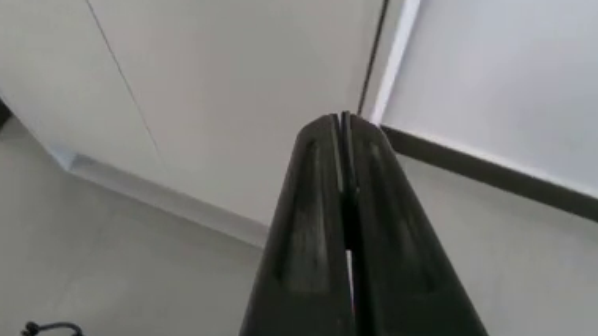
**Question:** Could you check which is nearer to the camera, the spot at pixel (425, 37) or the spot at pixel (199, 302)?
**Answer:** spot at pixel (425, 37)

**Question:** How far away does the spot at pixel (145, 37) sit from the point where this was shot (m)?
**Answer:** 0.597

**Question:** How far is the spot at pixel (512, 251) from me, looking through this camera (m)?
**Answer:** 0.949

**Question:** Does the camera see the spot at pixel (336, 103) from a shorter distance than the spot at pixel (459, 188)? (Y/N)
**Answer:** Y

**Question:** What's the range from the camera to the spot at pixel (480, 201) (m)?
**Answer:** 0.976

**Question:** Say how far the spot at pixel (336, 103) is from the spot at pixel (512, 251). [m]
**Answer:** 0.559

